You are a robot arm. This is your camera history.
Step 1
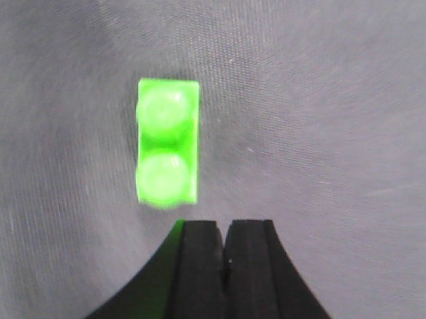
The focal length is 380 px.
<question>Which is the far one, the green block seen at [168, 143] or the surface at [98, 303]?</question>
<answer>surface at [98, 303]</answer>
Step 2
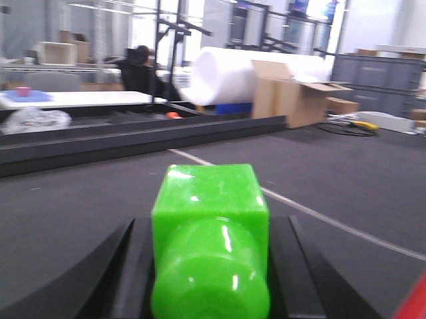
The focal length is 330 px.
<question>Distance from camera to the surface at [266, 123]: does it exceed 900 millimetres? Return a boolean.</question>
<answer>true</answer>
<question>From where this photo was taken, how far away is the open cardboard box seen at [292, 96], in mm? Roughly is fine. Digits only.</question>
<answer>1750</answer>
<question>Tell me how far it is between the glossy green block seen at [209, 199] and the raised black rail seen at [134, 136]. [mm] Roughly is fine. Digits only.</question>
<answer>1108</answer>
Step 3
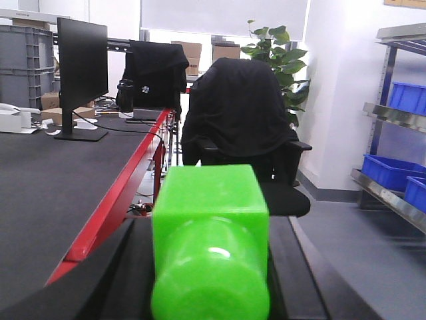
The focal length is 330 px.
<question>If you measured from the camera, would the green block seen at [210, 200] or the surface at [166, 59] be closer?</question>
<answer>green block seen at [210, 200]</answer>
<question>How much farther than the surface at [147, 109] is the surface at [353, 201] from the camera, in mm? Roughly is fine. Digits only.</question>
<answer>810</answer>
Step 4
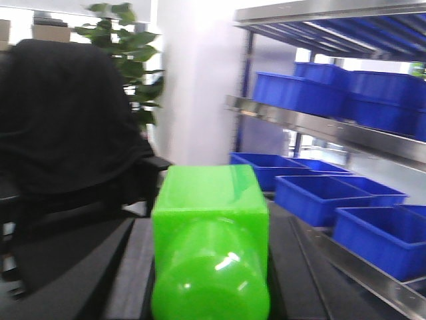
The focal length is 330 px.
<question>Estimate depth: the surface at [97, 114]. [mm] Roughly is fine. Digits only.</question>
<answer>1402</answer>
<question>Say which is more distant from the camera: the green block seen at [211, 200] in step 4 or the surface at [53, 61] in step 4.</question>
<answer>surface at [53, 61] in step 4</answer>
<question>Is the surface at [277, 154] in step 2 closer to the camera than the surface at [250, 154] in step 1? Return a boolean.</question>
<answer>false</answer>
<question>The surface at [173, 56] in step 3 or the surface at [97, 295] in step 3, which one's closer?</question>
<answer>surface at [97, 295] in step 3</answer>
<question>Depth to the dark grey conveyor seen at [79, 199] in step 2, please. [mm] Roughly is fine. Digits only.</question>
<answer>804</answer>
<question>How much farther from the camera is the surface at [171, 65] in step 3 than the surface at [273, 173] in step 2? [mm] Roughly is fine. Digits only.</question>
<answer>1126</answer>
